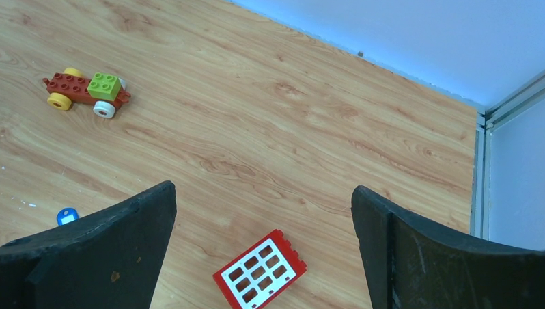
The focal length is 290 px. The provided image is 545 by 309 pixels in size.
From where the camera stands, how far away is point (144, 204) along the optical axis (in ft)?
0.379

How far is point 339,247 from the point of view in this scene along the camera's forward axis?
0.411 m

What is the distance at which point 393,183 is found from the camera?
1.546 ft

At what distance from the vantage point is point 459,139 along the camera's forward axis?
53.5 centimetres

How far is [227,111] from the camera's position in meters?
0.482

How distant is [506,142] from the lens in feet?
1.791

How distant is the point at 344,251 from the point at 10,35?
62.9 cm

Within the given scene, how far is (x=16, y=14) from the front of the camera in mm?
502

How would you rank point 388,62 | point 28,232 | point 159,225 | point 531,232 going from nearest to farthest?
point 159,225, point 28,232, point 531,232, point 388,62

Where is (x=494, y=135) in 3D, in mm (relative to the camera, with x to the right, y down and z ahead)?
(445, -39, 578)

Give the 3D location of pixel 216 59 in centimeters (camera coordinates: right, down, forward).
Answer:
(-10.1, -17.2, 52.8)

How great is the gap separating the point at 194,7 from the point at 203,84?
0.191m

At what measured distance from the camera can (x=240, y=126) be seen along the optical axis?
47.3 centimetres

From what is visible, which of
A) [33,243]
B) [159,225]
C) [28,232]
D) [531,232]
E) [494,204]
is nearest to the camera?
[33,243]

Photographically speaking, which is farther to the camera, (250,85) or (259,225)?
(250,85)

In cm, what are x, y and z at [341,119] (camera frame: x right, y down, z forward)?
(12.1, -6.0, 51.1)

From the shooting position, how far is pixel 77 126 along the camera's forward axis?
42.9cm

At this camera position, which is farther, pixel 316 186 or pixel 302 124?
pixel 302 124

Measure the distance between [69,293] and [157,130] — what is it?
403 mm

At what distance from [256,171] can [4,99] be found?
1.263 feet

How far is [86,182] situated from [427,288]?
43.4cm

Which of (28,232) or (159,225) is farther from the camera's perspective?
(28,232)

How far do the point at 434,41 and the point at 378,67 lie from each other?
104 millimetres
